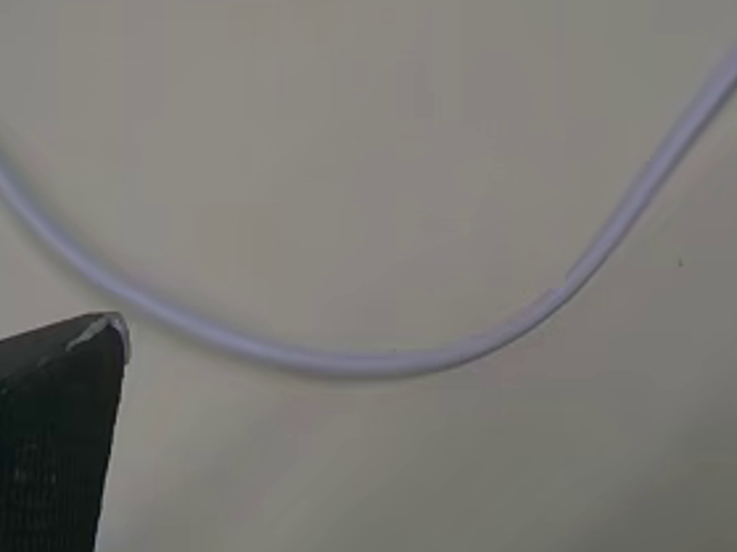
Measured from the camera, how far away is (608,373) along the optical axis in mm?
180

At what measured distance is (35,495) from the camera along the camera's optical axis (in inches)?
3.16

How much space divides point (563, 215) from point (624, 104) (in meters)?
0.033

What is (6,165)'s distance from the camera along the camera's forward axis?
224 mm

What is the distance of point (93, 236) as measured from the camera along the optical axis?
210 millimetres

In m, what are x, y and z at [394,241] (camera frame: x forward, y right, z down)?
(0.203, 0.005, -0.007)

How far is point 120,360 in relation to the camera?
105mm

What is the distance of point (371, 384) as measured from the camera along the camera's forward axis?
18.5 cm

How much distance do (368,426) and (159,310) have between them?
0.152ft

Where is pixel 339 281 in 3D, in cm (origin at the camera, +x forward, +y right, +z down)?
(19.9, -0.5, 0.1)

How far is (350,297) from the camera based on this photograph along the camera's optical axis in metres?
0.197

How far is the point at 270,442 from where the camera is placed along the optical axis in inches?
7.03

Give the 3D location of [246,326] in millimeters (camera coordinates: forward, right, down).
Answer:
(195, -22, 9)

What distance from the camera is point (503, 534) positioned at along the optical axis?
16.2 cm
